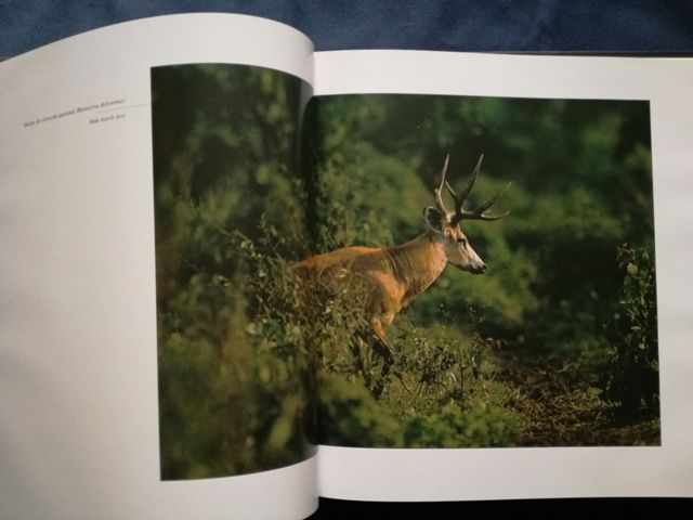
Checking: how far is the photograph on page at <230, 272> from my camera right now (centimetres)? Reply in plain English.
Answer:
The camera sees the photograph on page at <230, 272> at a depth of 58 cm.
